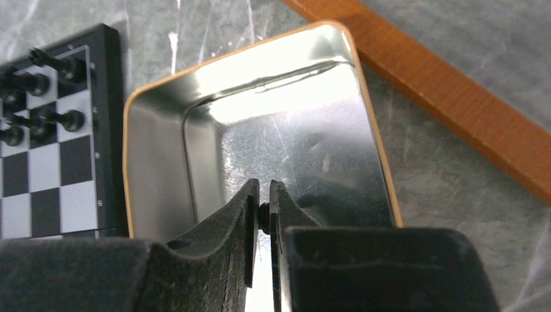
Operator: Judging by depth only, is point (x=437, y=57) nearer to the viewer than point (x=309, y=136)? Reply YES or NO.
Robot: YES
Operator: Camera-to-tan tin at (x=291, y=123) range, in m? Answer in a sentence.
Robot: The tan tin at (x=291, y=123) has a depth from the camera of 0.175 m.
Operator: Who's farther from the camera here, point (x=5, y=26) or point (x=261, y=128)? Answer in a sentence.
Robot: Of point (x=5, y=26) and point (x=261, y=128), the one sitting further away is point (x=5, y=26).
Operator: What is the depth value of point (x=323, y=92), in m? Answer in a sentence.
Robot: From the viewpoint of this photo, point (x=323, y=92) is 0.169 m away.
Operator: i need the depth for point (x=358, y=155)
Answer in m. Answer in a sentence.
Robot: The distance from the camera to point (x=358, y=155) comes out to 0.160 m.
